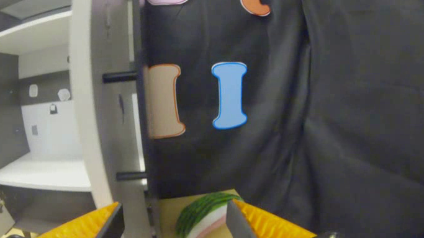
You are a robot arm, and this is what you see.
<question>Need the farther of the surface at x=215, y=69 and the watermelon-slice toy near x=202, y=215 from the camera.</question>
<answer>The surface at x=215, y=69.</answer>
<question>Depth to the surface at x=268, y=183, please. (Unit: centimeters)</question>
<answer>93.3 centimeters.</answer>
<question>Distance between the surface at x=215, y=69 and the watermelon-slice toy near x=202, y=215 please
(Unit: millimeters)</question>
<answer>578 millimeters.</answer>
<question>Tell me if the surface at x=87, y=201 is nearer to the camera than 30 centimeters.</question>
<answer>No.</answer>
